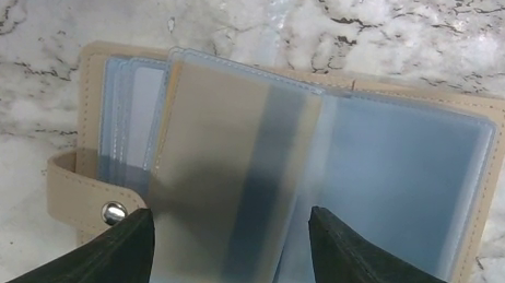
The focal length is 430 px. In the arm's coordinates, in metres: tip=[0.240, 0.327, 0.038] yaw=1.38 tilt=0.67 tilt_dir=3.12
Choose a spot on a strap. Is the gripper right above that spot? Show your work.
Strap: pixel (78, 198)
Where the gripper would land: (236, 208)
Gap right in the image ≈ -0.058 m
Gap up in the image ≈ 0.004 m
Image right, in the arm's axes = (cos(yaw), sin(yaw)) = (cos(1.38), sin(1.38)) = (0.190, 0.982)
Image up, in the arm's axes = (-sin(yaw), cos(yaw)) = (-0.982, 0.190)
Move = gap right * image right + gap up * image up = -0.058 * (0.190, 0.982) + 0.004 * (-0.982, 0.190) = (-0.015, -0.056) m
New position = tip + move = (0.240, 0.327) + (-0.015, -0.056) = (0.225, 0.271) m
Length of the move = sqrt((-0.015)^2 + (-0.056)^2) = 0.058 m
Lined up (within 0.02 m)? 0.058 >= 0.02, so no
